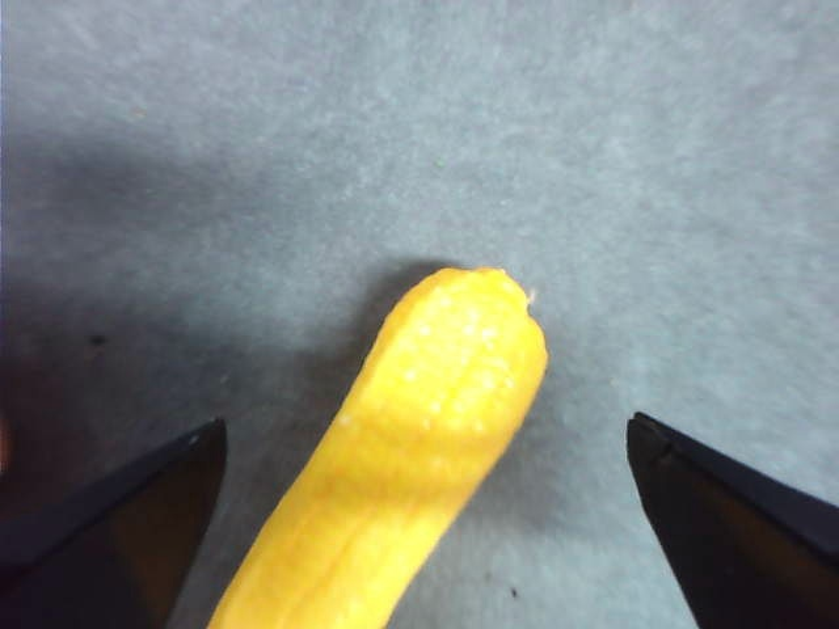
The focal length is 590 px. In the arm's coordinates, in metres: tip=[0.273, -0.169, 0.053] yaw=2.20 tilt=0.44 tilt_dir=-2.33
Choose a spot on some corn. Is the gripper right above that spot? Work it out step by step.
Corn: at (408, 473)
Where the gripper would land: (429, 434)
Offset right in the image ≈ -0.005 m
Offset up in the image ≈ -0.009 m
Image right, in the arm's axes = (cos(yaw), sin(yaw)) = (cos(2.20), sin(2.20)) = (-0.589, 0.808)
Image up, in the arm's axes = (-sin(yaw), cos(yaw)) = (-0.808, -0.589)
Move = offset right × image right + offset up × image up = -0.005 × (-0.589, 0.808) + (-0.009) × (-0.808, -0.589) = (0.010, 0.001) m
Goal = tip + move = (0.273, -0.169) + (0.010, 0.001) = (0.283, -0.168) m
Length of the move = √(0.010² + 0.001²) = 0.010 m
Lined up (within 0.02 m)? 0.010 < 0.02, so yes
